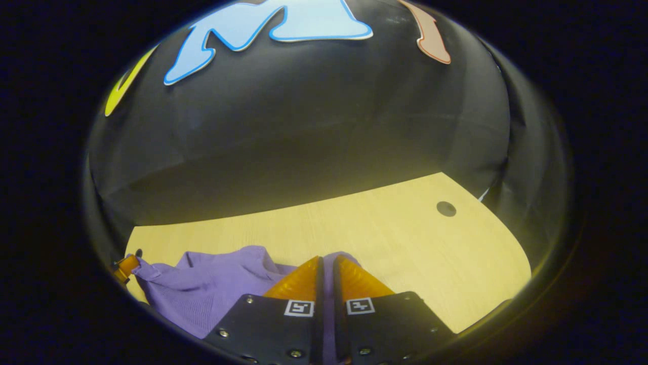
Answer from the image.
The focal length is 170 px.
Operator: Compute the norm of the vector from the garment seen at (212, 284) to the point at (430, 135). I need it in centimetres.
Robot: 56.7 centimetres.
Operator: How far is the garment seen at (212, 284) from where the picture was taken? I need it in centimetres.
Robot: 17.2 centimetres.
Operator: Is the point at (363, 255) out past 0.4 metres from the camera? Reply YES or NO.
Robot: NO.
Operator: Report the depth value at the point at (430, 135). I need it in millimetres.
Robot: 319 millimetres.
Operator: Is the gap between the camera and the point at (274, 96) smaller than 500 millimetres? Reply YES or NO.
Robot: YES.
